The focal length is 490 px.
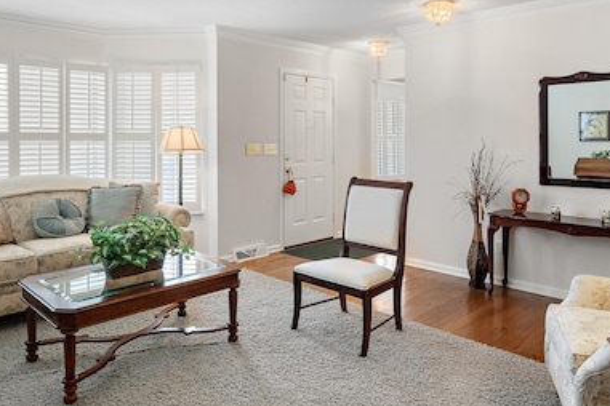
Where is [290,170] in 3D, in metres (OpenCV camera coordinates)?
(-0.19, -0.40, 5.81)

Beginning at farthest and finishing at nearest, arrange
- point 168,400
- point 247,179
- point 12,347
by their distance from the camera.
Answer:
point 247,179 → point 12,347 → point 168,400

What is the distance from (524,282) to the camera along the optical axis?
4.59m

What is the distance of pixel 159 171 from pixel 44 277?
237 cm

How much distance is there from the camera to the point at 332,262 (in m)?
3.44

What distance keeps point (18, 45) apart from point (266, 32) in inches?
97.6

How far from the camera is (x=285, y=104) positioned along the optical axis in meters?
5.67

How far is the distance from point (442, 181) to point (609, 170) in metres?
1.34

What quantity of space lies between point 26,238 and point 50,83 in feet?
5.35

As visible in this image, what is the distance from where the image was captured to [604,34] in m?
4.00

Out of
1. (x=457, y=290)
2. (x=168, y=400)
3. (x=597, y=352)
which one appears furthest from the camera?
(x=457, y=290)

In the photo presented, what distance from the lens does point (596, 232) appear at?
12.6ft

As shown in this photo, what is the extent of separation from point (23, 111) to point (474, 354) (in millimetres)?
4232

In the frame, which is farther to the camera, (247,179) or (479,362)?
(247,179)

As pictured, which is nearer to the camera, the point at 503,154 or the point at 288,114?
the point at 503,154

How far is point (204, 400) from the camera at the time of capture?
8.20 ft

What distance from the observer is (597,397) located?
2.03 metres

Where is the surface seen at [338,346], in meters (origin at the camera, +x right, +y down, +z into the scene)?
(0.19, 0.88, 3.20)

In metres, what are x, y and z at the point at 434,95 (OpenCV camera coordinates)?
(1.25, -1.07, 4.91)

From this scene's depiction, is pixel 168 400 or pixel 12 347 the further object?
pixel 12 347

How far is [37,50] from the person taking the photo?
4.39 meters

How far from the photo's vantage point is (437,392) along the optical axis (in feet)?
8.90

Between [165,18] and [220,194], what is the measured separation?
6.00 feet
